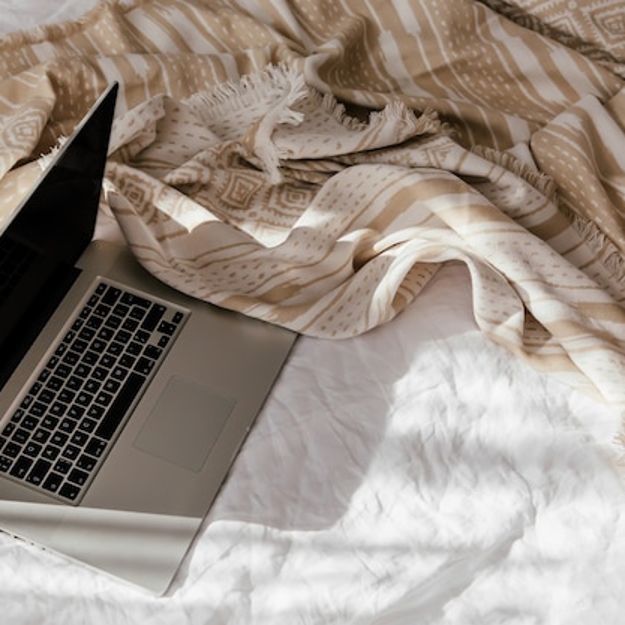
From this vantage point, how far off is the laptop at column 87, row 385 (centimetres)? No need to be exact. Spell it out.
one hundred sixty-eight centimetres
